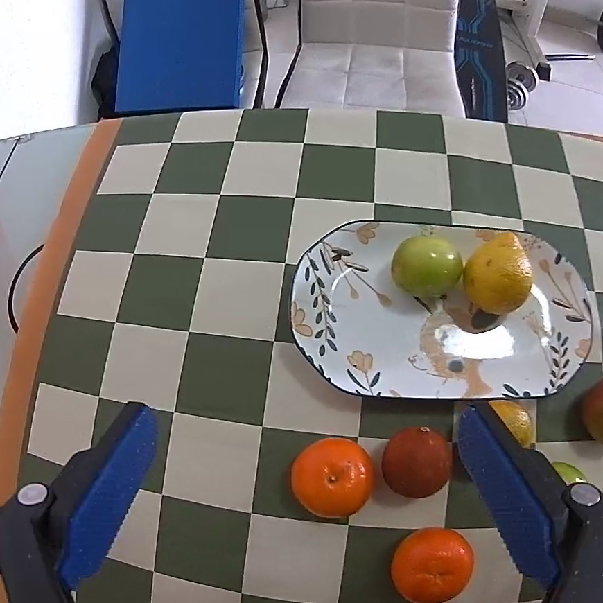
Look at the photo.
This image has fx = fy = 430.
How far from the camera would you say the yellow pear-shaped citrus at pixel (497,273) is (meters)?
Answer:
0.311 meters
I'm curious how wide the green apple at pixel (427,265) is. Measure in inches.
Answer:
2.3 inches
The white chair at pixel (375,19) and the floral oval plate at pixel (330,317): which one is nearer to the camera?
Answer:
the floral oval plate
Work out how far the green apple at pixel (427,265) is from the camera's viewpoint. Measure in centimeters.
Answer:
32.6 centimeters
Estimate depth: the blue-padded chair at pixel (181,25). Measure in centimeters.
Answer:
77.5 centimeters
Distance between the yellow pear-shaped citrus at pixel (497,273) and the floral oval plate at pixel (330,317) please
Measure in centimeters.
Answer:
14.5 centimeters
